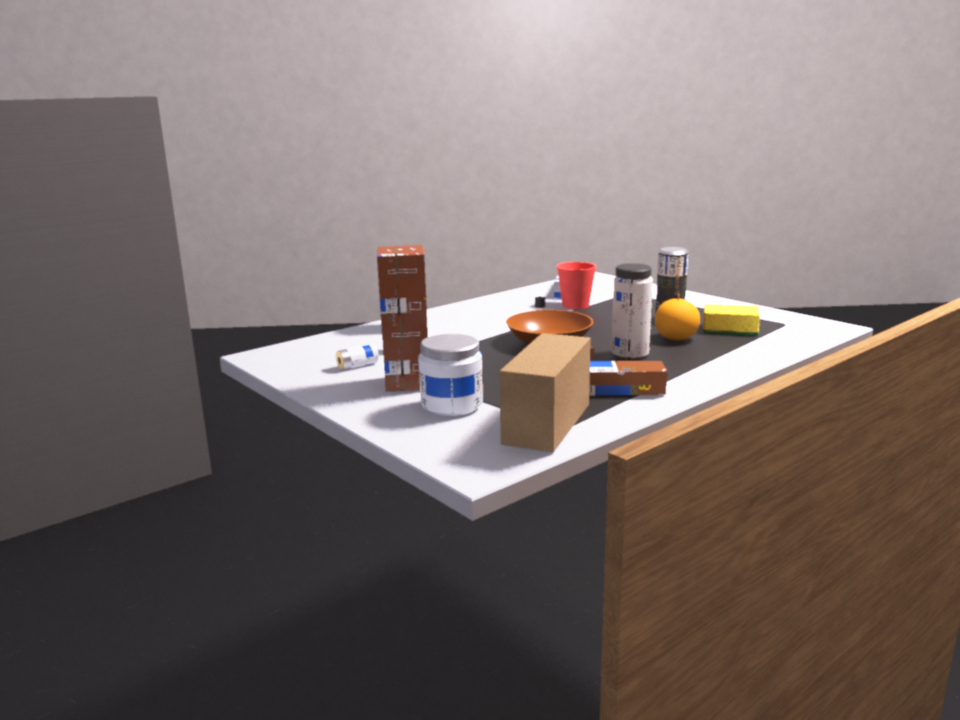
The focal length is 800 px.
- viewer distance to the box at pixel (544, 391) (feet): 3.1
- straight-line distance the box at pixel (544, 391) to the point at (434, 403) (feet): 0.6
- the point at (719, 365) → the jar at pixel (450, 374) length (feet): 1.5
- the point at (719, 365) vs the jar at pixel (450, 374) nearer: jar at pixel (450, 374)
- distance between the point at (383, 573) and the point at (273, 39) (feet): 10.7
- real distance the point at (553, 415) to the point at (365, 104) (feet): 13.1
